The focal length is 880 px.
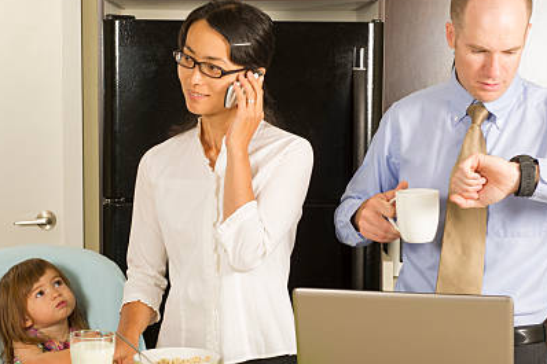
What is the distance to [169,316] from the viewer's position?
7.21 ft

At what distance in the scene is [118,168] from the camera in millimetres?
2594

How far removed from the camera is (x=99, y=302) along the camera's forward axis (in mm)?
2361

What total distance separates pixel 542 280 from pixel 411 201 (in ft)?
1.44

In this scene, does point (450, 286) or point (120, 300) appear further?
point (120, 300)

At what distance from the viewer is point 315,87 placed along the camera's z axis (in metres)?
2.57

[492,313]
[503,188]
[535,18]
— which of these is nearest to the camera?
[492,313]

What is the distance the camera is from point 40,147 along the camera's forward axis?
298 centimetres

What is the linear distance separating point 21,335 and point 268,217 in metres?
0.74

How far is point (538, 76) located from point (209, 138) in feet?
4.20

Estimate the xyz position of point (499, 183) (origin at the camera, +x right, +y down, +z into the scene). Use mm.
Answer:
(443, 3, 1745)

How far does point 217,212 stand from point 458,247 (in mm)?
587

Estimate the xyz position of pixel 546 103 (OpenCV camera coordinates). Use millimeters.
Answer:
(616, -177, 2017)

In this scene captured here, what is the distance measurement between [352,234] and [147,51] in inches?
35.8

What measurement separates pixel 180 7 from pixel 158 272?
1113 mm

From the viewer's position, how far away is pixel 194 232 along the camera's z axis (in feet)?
7.16

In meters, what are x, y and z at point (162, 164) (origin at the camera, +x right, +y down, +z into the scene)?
(-0.30, -0.05, 2.40)

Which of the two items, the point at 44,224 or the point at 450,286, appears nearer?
the point at 450,286

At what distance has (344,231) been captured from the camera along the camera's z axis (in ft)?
6.73

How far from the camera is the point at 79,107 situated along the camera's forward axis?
9.79ft

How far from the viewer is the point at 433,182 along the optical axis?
205 centimetres

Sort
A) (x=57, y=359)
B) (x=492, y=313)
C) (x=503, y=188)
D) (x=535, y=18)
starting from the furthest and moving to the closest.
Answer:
1. (x=535, y=18)
2. (x=57, y=359)
3. (x=503, y=188)
4. (x=492, y=313)
